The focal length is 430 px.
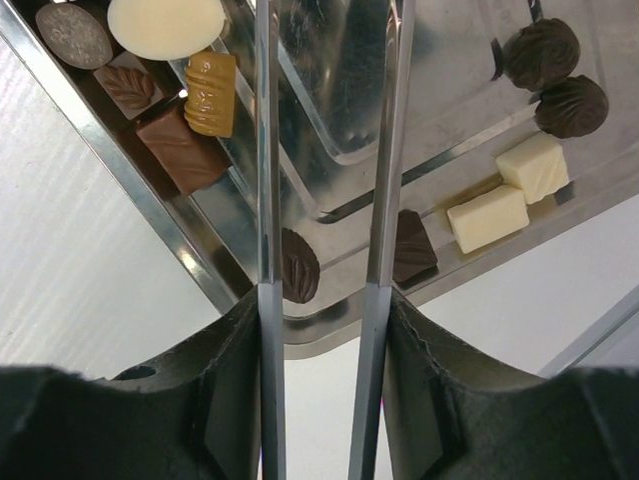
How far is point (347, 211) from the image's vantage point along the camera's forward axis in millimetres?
215

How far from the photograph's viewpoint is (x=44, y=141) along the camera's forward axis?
0.18m

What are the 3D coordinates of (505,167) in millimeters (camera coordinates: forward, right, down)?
(208, 91, -35)

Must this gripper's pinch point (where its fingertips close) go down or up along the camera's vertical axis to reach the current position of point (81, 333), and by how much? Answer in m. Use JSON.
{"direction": "down", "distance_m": 0.031}

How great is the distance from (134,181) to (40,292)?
8.2 cm

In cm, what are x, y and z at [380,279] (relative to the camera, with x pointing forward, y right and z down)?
(11.6, 1.7, 1.1)

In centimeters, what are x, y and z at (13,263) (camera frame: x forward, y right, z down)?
(20.6, -14.5, 1.1)

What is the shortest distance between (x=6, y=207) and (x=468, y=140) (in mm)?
215

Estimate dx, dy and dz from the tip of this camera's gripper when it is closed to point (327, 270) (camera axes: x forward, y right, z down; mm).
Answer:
(78, 3, -1)

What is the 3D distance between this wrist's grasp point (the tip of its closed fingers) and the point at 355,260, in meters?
0.08

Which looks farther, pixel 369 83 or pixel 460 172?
pixel 460 172

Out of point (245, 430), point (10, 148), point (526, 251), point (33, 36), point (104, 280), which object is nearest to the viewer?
point (245, 430)

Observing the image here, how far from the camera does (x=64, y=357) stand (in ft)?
0.76

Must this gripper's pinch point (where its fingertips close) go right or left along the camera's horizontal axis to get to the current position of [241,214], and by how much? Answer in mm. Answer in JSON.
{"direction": "left", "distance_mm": 39}

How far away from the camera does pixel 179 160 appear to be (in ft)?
0.59

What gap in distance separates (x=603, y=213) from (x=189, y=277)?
227mm

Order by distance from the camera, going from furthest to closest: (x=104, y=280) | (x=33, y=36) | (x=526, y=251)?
(x=526, y=251) > (x=104, y=280) > (x=33, y=36)

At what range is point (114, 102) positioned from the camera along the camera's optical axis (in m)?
0.17

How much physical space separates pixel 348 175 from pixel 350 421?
0.543 feet

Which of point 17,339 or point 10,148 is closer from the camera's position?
point 10,148

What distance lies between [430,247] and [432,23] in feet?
0.33

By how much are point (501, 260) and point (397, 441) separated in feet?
0.52

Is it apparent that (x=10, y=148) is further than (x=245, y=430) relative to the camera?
Yes

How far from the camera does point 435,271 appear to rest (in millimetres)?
228

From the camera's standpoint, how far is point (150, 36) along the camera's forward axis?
156mm

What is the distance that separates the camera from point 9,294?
0.695 ft

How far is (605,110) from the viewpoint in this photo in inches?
7.50
